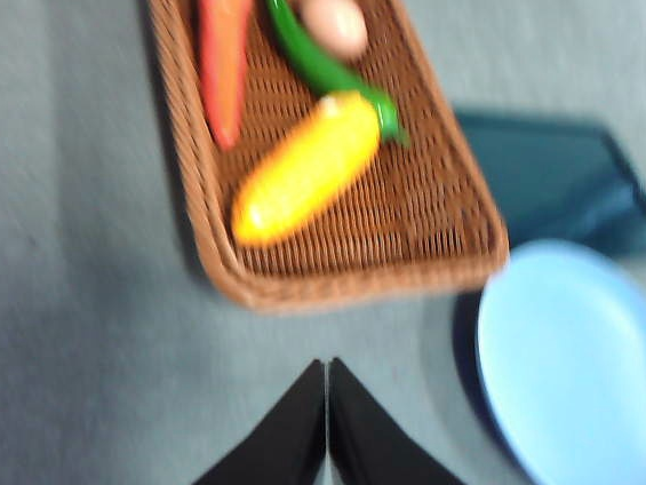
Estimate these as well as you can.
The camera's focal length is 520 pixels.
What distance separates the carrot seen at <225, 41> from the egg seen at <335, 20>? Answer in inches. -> 4.0in.
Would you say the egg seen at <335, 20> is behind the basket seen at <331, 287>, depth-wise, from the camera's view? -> Yep.
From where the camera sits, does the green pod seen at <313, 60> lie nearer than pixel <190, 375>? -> Nope.
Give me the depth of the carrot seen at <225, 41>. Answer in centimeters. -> 34.1cm.
